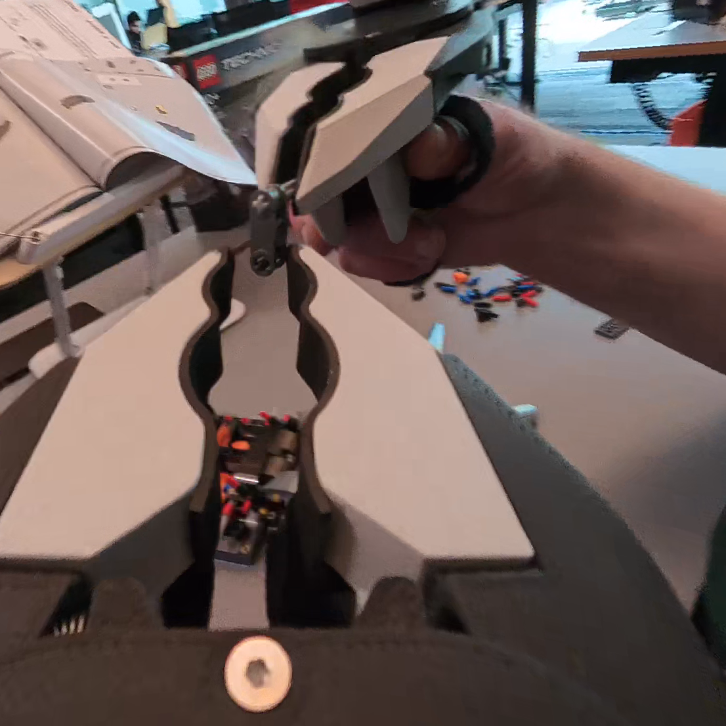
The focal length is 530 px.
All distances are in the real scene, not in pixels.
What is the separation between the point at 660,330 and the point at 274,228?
288mm

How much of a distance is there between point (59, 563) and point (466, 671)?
4.5cm

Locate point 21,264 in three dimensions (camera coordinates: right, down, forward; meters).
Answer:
(-0.289, -0.083, 0.391)

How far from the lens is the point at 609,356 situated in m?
0.47

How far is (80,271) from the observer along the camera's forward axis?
1.28 metres

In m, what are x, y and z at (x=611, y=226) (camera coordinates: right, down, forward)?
(0.123, -0.074, 0.298)

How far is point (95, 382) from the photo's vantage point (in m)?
0.08

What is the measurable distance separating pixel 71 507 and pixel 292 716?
0.120 feet

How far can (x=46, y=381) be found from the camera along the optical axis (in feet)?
0.26

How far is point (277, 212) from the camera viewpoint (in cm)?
13.5

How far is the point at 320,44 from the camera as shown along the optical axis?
0.710ft

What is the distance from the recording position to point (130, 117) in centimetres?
48.8

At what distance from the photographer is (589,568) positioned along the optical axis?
0.232 feet

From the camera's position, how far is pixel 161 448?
2.92 inches

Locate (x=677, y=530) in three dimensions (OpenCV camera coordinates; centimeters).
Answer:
(16.8, 8.9, 35.0)
